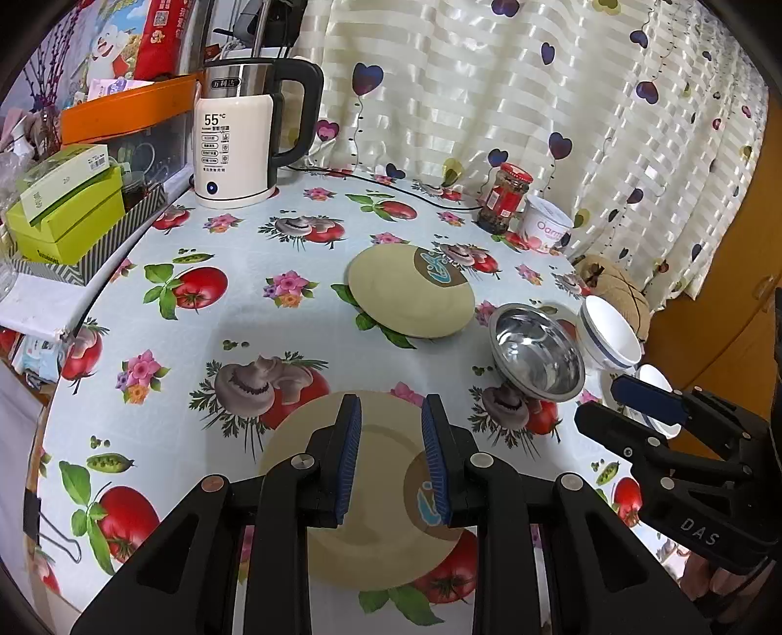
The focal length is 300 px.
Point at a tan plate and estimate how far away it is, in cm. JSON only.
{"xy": [408, 289], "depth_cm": 34.2}
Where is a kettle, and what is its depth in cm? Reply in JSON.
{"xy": [237, 124], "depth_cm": 29.8}
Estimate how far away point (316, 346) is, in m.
0.270
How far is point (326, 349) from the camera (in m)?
0.270
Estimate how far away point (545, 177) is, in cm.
56.8
